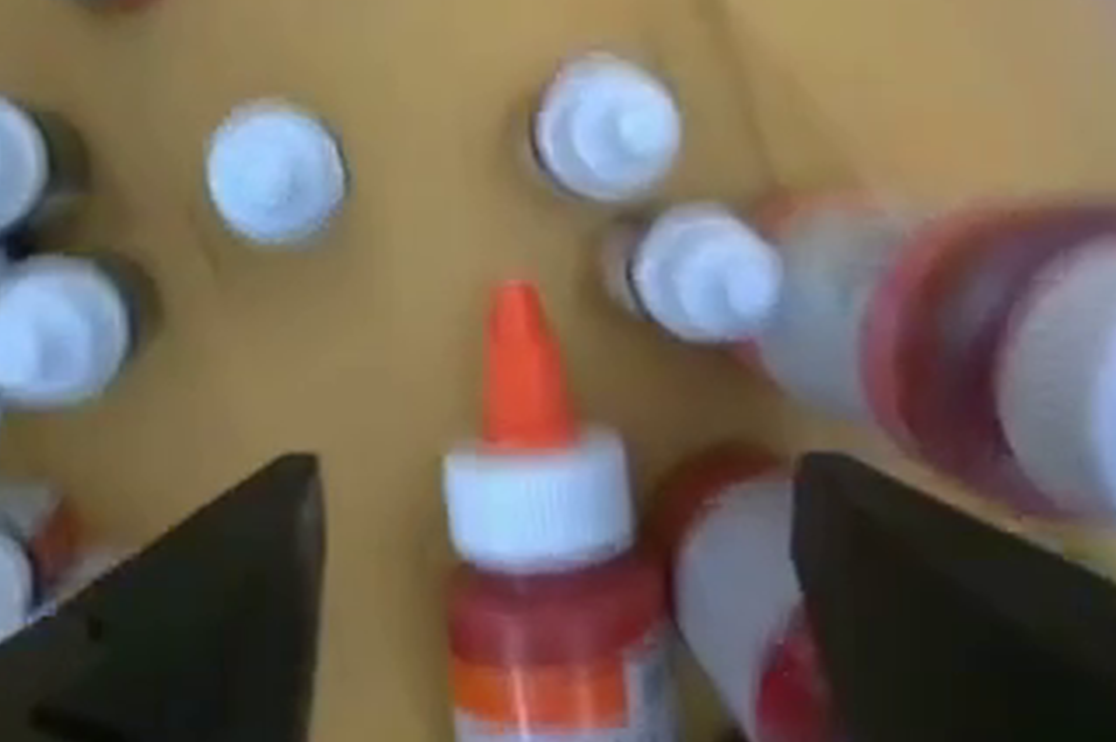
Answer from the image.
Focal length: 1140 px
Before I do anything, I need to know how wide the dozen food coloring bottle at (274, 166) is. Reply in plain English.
The breadth of the dozen food coloring bottle at (274, 166) is about 1.7 centimeters.
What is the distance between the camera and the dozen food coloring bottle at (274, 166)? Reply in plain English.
Looking through the camera, the dozen food coloring bottle at (274, 166) is about 13.7 centimeters away.
